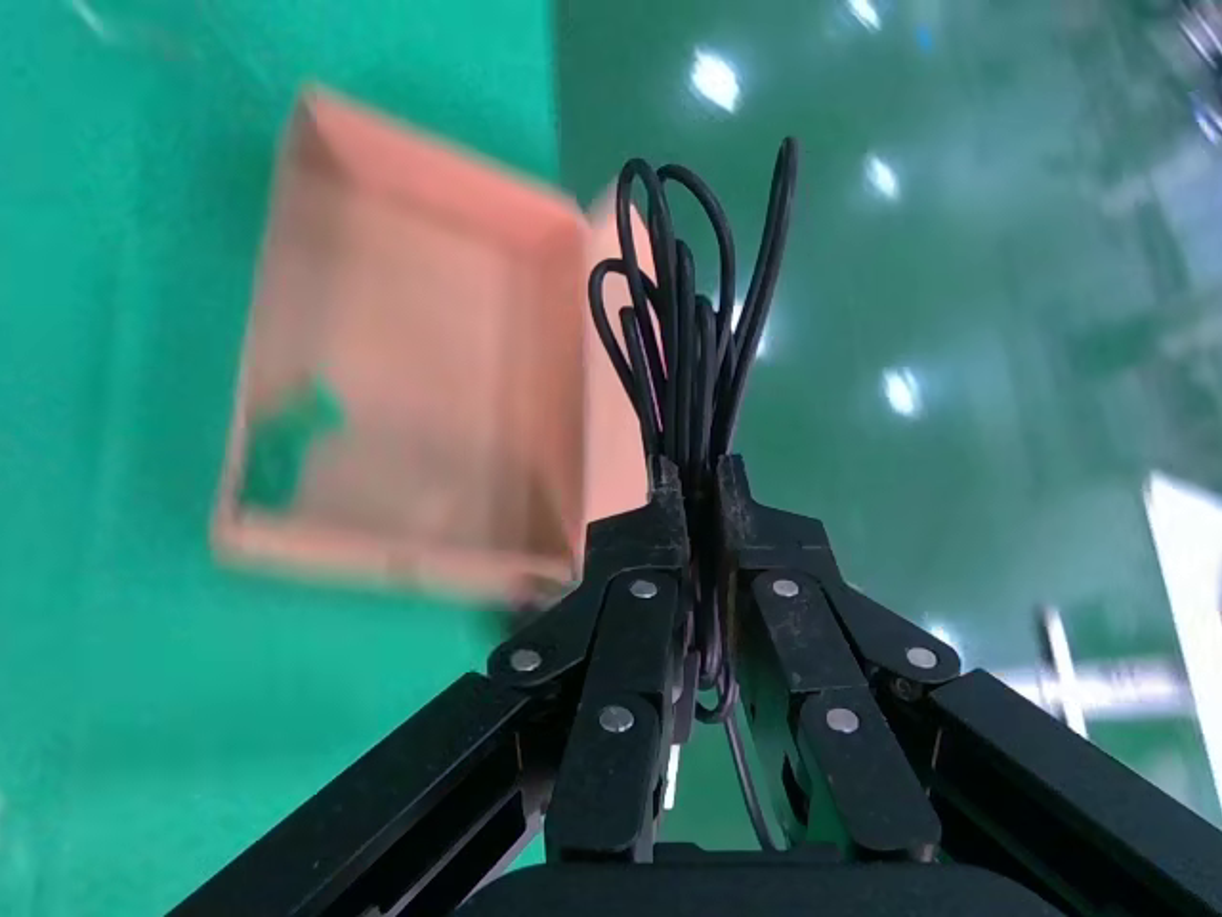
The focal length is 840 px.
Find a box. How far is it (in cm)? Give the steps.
Position in the image: (432, 440)
Edges: (415, 584), (490, 163)
Size in the image = sqrt((490 - 415)^2 + (584 - 163)^2) = 428 px
True size ≈ 24.1 cm
Depth = focal length * true size / size in the image = 840 * 24.1 / 428 = 47.3 cm
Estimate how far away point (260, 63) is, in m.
0.437
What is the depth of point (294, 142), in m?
0.436
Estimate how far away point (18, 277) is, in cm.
34.5
